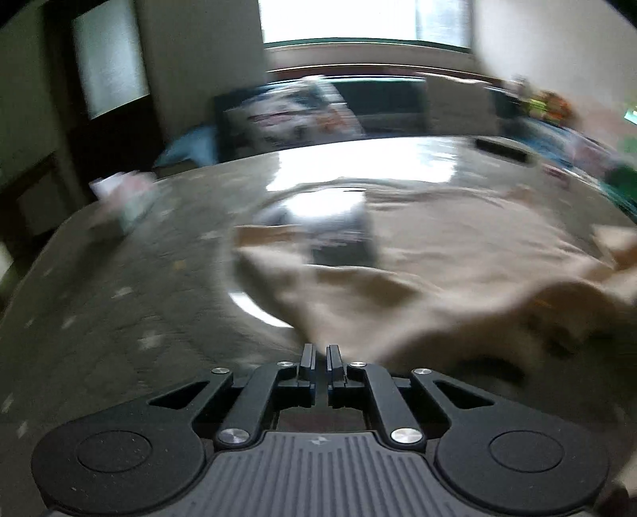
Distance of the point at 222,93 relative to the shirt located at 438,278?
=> The distance separating the shirt located at 438,278 and the point at 222,93 is roughly 76.1 inches.
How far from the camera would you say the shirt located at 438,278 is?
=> Seen from the camera, the shirt located at 438,278 lies at a depth of 10.7 inches.
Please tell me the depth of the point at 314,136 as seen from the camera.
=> The distance from the camera to the point at 314,136 comes out to 56.1 inches.
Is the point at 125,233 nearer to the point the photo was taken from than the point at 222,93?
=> yes
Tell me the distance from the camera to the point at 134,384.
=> From where the picture was taken, the point at 134,384 is about 8.1 inches away.
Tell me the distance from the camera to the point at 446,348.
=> Along the camera's viewing axis, the point at 446,348 is 7.6 inches out.
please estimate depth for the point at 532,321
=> The point at 532,321 sits 7.5 inches from the camera.
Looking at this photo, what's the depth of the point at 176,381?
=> The estimated depth of the point at 176,381 from the camera is 8.3 inches.
